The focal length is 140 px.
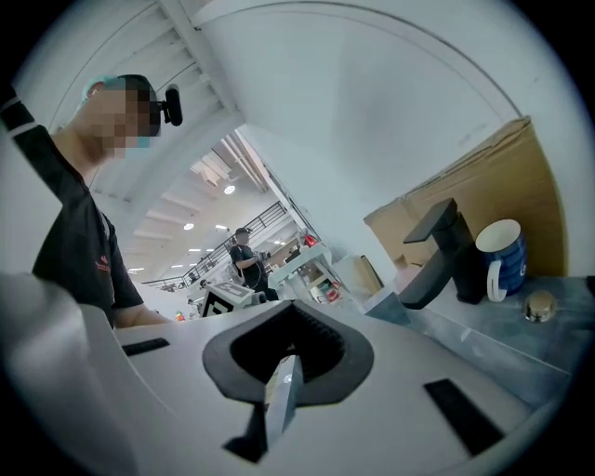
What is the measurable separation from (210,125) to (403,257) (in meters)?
2.16

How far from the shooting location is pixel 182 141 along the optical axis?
129.6 cm

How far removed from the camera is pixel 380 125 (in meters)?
0.26

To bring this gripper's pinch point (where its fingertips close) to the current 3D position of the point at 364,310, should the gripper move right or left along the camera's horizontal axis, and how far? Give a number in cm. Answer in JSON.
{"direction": "right", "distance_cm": 20.7}

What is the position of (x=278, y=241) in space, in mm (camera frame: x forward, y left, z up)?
(6651, 822, -319)

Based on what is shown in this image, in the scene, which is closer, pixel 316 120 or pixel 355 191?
pixel 316 120

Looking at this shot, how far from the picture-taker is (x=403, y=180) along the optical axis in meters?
0.31

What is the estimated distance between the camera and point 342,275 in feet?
3.80

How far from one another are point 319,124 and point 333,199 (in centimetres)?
48.0

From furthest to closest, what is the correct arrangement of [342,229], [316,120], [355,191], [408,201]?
[342,229] → [355,191] → [316,120] → [408,201]

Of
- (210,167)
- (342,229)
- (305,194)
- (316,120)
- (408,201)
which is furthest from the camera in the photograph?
(210,167)

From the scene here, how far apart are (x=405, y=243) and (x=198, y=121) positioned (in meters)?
2.23

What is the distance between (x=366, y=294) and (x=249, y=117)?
6.966 ft

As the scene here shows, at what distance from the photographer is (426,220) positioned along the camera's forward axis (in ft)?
0.53

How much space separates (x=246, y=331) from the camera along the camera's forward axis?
0.06m

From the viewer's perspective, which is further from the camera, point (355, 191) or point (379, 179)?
point (355, 191)

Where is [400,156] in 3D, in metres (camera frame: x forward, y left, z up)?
(0.271, -0.257, 0.192)

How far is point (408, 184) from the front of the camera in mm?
299

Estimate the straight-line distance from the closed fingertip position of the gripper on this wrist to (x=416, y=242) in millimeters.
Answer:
168

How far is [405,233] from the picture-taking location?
14.62 inches

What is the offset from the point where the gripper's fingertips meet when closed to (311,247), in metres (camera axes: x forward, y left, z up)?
(1.228, -0.163, -0.074)

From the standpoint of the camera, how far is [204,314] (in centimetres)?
17.2

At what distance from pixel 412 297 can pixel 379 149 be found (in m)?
0.37

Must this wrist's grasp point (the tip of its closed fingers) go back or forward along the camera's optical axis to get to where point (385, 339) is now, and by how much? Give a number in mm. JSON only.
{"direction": "back", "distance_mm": 57}

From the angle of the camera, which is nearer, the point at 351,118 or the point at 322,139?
the point at 351,118

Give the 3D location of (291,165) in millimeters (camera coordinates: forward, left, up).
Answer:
(1211, 38, 641)

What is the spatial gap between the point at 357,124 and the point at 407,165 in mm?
183
